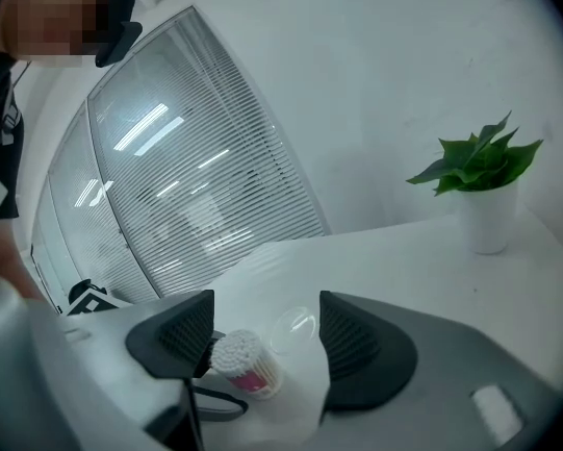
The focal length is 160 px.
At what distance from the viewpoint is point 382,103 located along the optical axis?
1.371ft

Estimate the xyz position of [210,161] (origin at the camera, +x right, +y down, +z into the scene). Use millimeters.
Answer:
(-333, -301, 663)

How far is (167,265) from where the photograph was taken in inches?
30.81

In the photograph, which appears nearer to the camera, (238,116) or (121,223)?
(238,116)

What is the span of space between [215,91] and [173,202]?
0.616m

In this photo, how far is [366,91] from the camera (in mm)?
439

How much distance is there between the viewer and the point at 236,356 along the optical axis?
0.120 metres

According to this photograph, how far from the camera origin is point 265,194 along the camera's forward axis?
0.709m

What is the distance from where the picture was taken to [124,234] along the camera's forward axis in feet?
2.333

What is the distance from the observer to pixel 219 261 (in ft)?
2.565

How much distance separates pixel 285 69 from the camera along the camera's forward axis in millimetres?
530

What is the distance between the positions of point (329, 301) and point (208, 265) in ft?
2.727

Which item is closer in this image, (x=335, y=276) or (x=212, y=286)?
(x=335, y=276)

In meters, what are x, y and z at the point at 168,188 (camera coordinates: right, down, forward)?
(-0.590, -0.190, 0.683)

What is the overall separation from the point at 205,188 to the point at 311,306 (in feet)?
2.237

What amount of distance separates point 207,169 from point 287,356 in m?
0.754

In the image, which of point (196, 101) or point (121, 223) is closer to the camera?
point (196, 101)

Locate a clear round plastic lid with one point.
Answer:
(295,331)
